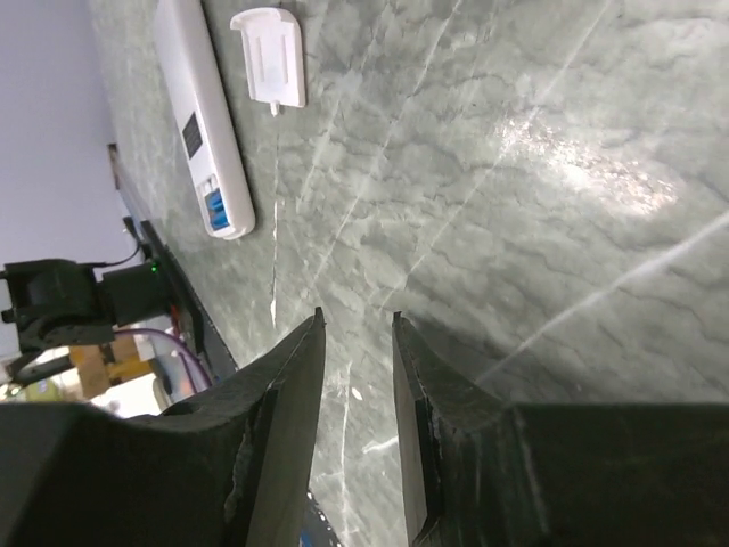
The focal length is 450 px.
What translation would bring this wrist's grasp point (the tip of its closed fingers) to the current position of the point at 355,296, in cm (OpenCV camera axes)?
(-0.2, -0.8, 3.4)

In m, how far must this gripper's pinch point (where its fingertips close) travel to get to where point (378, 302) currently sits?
0.023

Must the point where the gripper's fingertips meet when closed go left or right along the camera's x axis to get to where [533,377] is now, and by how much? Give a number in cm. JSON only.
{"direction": "right", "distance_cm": 4.8}

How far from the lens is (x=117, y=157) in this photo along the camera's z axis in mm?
650

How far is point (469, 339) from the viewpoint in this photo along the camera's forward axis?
13.4 centimetres

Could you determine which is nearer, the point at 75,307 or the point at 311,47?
the point at 311,47

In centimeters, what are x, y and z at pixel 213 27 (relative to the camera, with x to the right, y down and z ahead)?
(-8.4, -12.8, 23.3)

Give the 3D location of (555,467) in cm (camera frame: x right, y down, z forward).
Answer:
(1.3, 1.4, 3.2)

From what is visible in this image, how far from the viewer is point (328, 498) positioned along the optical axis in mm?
276

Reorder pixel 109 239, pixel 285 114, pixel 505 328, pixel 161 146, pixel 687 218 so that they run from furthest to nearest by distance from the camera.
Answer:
pixel 109 239 > pixel 161 146 > pixel 285 114 > pixel 505 328 > pixel 687 218

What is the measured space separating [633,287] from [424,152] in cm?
6.6

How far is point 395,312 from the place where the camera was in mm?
157

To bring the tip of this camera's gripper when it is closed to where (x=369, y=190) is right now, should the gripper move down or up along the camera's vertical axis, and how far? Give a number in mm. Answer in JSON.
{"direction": "up", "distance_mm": 46}

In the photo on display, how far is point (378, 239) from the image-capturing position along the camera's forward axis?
6.27 inches

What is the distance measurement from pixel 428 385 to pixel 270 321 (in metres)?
0.203

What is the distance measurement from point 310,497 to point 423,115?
0.269 meters

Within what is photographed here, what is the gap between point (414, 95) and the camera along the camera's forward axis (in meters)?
0.127

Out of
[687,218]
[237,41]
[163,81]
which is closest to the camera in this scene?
[687,218]

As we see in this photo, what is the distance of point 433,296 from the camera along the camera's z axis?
0.143 m

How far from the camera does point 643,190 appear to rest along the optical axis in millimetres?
84

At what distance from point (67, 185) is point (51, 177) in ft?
0.074

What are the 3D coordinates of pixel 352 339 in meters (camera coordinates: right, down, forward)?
(-0.009, 0.029, 0.195)

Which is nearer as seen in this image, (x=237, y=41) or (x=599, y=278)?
(x=599, y=278)

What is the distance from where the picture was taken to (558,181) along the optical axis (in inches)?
3.84

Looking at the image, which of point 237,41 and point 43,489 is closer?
point 43,489

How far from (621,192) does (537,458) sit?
0.238ft

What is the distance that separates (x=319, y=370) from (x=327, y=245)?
0.072 metres
